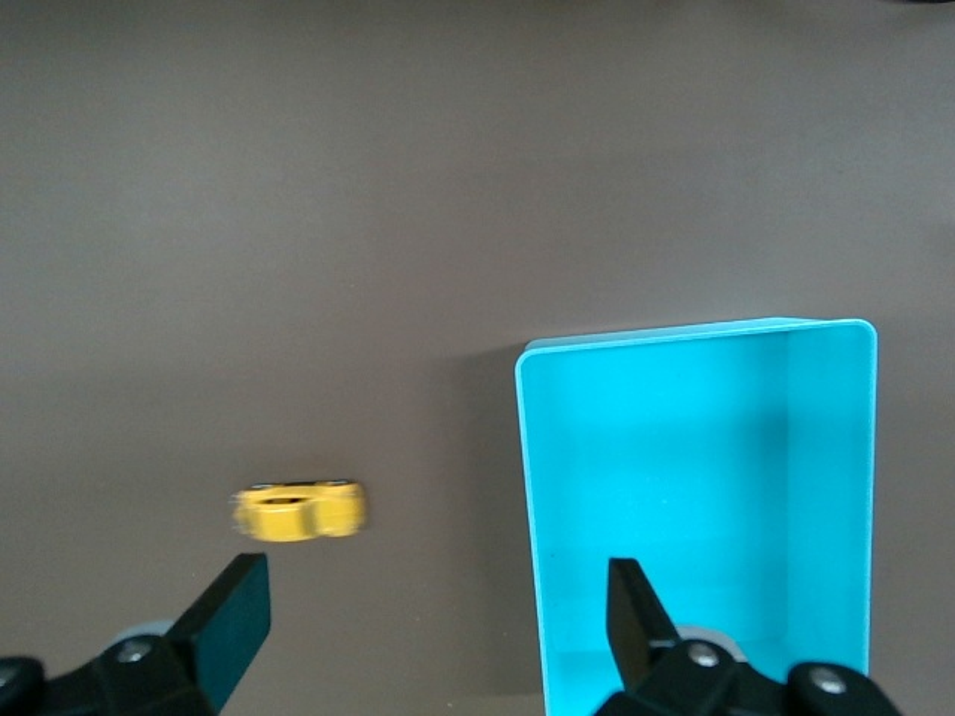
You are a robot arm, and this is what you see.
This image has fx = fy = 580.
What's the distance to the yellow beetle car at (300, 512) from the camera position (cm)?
The yellow beetle car at (300, 512) sits about 49.9cm away.
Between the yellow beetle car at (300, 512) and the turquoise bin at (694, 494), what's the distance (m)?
Close to 0.343m.
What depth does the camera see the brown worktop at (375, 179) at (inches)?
I'd estimate 18.3in.
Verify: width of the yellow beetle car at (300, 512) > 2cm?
yes
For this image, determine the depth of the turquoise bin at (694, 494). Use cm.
I'd estimate 50.4cm.
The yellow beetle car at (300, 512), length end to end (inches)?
It's 4.9in long.
